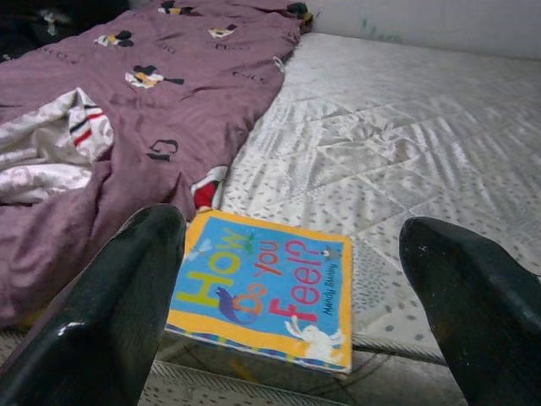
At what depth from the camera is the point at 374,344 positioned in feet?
1.010

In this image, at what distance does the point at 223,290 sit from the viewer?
12.90 inches

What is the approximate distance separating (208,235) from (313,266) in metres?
0.121

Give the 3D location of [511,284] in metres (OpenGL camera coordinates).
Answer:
(0.043, -0.015, -0.062)

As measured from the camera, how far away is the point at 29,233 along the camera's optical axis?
322 millimetres

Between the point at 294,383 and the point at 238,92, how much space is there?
1.854 ft

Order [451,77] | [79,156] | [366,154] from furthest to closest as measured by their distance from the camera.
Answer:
[451,77]
[366,154]
[79,156]

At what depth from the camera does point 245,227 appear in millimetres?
407

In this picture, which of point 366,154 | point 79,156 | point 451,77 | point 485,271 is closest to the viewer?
point 485,271

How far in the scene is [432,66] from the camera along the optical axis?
110.6cm

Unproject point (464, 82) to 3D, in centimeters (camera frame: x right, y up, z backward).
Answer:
(55.4, 34.7, -98.5)

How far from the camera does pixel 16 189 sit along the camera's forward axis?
1.284ft

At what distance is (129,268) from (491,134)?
0.813 metres

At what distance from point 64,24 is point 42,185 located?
1.096 m

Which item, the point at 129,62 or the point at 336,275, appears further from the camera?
the point at 129,62

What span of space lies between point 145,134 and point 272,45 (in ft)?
2.054

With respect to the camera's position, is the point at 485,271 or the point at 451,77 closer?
the point at 485,271

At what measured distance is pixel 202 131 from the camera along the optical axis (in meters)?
0.545

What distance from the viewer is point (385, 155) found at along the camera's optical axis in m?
0.594

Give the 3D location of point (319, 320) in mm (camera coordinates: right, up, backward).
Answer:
(43, -106, -311)

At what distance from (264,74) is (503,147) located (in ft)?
1.738

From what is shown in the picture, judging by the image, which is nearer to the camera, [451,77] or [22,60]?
[22,60]

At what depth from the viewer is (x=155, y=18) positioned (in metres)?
1.156
